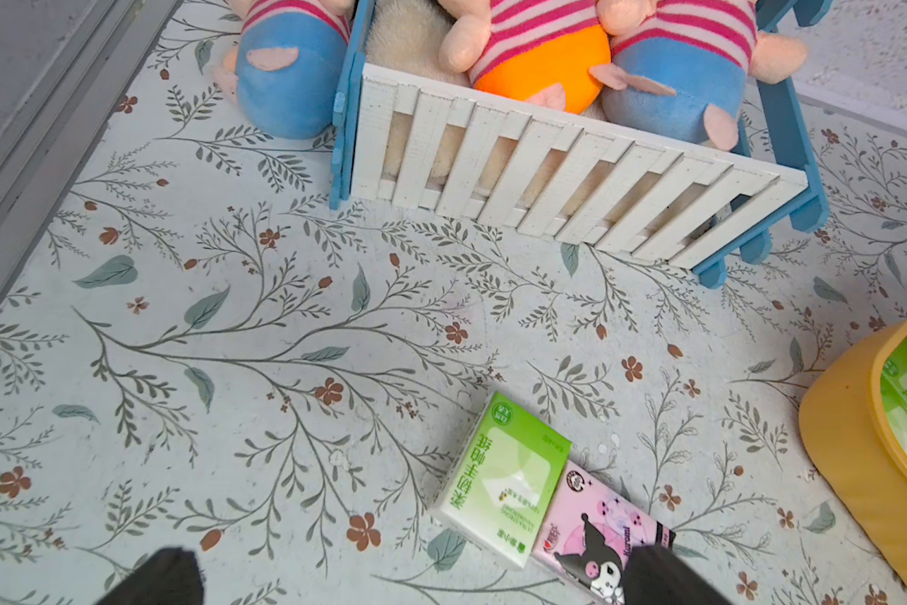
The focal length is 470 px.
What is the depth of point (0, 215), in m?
0.301
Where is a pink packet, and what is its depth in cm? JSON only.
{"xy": [596, 526], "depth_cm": 25.9}
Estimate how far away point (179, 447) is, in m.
0.259
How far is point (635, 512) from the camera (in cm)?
26.7
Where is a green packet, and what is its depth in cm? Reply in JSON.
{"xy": [492, 502], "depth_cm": 25.2}
